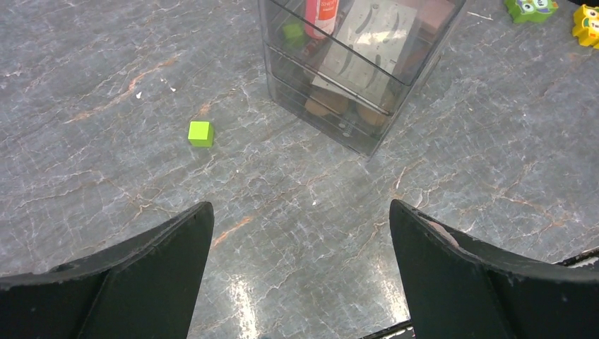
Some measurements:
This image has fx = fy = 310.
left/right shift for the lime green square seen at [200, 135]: 13 cm to the left
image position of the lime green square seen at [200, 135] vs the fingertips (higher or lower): higher
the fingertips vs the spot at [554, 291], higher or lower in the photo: higher
